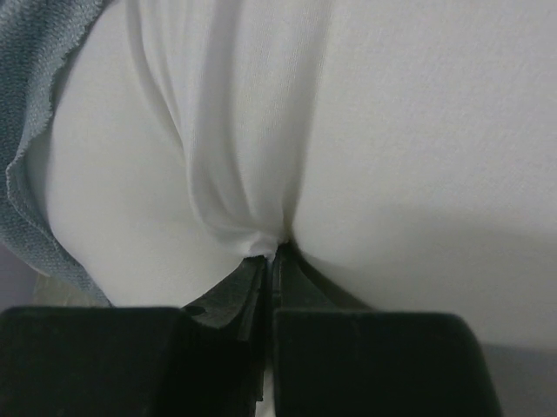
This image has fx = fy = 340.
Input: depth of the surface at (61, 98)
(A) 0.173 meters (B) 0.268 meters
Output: (A) 0.173 meters
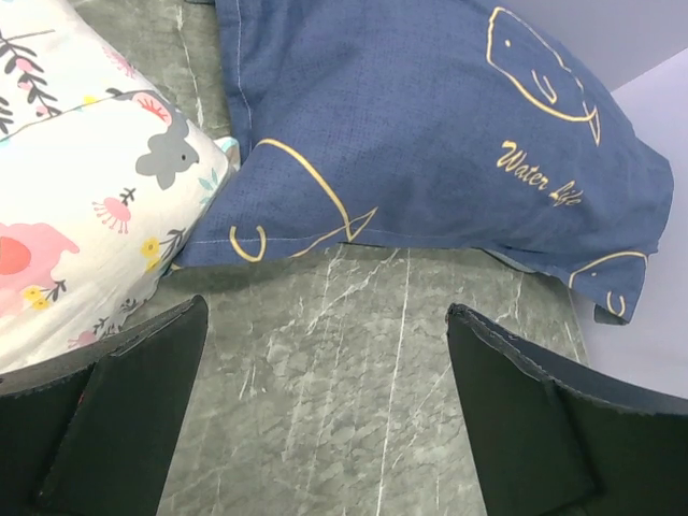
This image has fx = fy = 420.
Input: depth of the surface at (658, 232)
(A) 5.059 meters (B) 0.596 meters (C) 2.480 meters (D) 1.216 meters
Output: (B) 0.596 meters
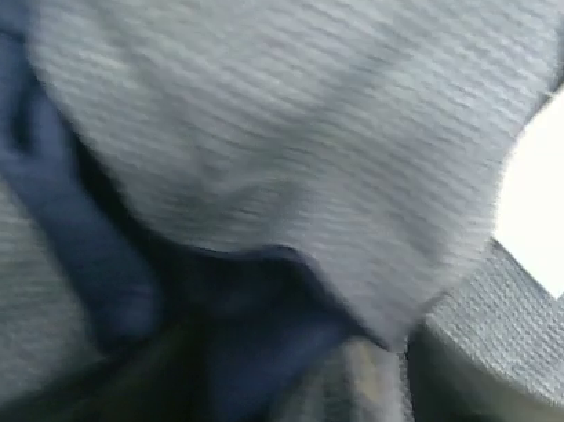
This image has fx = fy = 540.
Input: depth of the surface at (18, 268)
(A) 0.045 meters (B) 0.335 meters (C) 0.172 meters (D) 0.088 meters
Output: (D) 0.088 meters
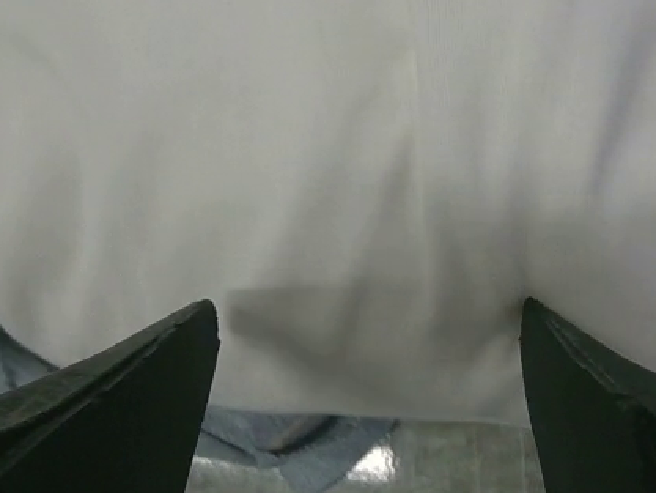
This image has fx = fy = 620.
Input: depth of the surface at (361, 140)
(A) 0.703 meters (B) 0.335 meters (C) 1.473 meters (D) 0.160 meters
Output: (D) 0.160 meters
